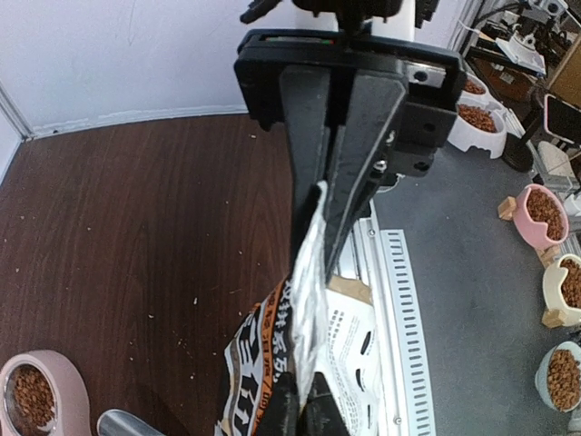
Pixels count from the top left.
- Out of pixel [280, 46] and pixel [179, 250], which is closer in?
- pixel [280, 46]
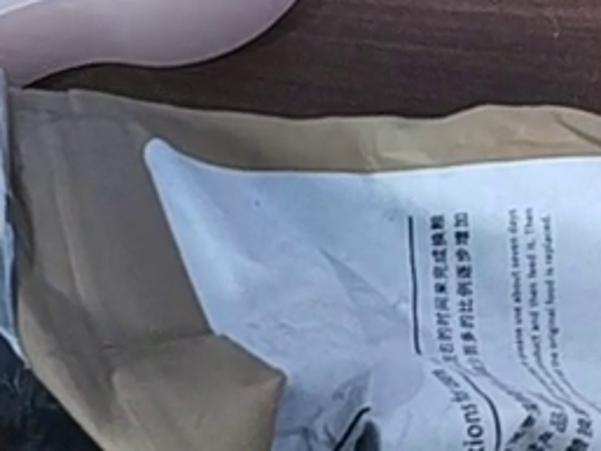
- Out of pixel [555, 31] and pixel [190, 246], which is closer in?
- pixel [190, 246]
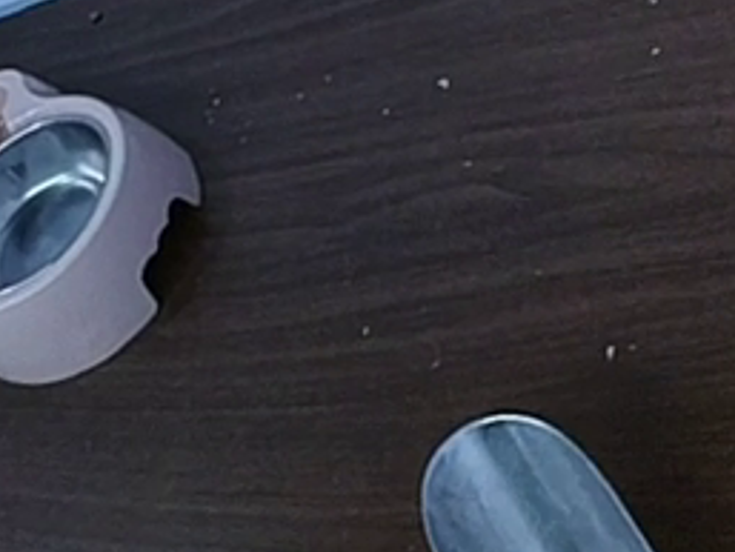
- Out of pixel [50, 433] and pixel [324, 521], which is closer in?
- pixel [324, 521]
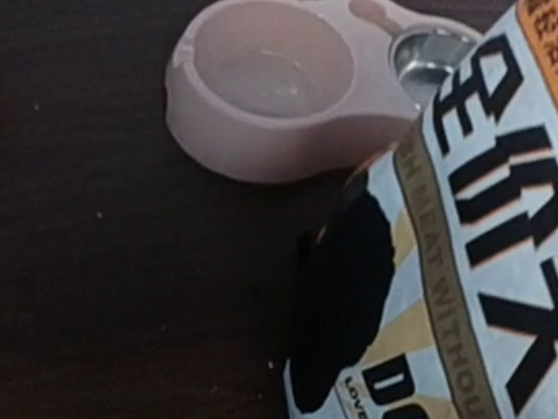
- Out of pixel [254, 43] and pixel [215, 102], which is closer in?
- pixel [215, 102]
